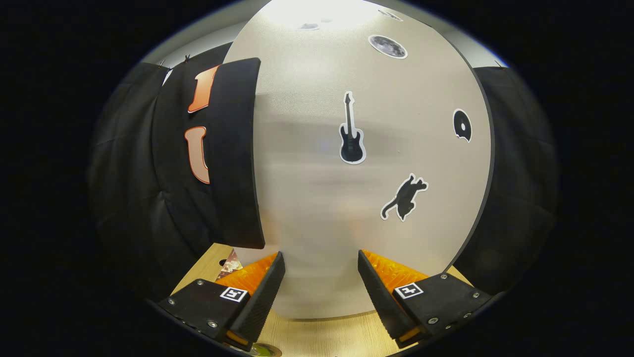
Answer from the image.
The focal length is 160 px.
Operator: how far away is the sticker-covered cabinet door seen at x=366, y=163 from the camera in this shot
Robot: It's roughly 12.7 centimetres from the lens.
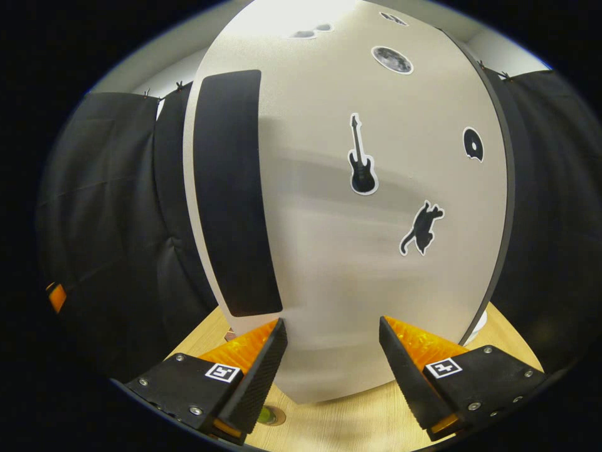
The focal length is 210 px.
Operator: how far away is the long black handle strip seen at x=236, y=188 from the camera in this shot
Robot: It's roughly 10.9 centimetres from the lens.
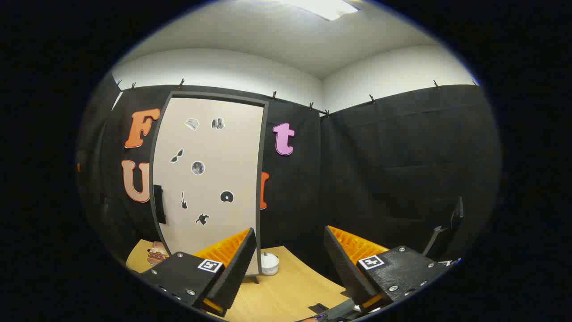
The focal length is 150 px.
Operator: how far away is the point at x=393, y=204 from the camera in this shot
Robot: It's roughly 79.2 centimetres from the lens.
